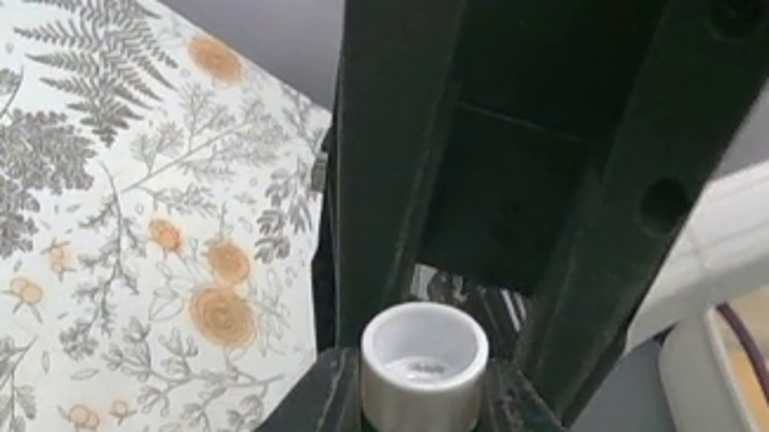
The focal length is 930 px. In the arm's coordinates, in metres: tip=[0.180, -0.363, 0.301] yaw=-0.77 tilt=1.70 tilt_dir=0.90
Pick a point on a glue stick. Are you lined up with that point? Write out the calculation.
Glue stick: at (425, 352)
Where the gripper would land if lowered straight down: (421, 377)
Gap right in the picture ≈ -0.006 m
Gap up in the picture ≈ -0.004 m
Picture right, in the arm's axes = (cos(yaw), sin(yaw)) = (cos(-0.77), sin(-0.77)) = (0.718, -0.696)
Picture up, in the arm's axes = (-sin(yaw), cos(yaw)) = (0.696, 0.718)
Move = gap right · picture right + gap up · picture up = -0.006 · (0.718, -0.696) + (-0.004) · (0.696, 0.718) = (-0.007, 0.001) m
New position = tip + move = (0.180, -0.363) + (-0.007, 0.001) = (0.173, -0.362) m
Distance to move = √((-0.007)² + 0.001²) = 0.007 m
Lined up (within 0.02 m)? 0.007 < 0.02, so yes
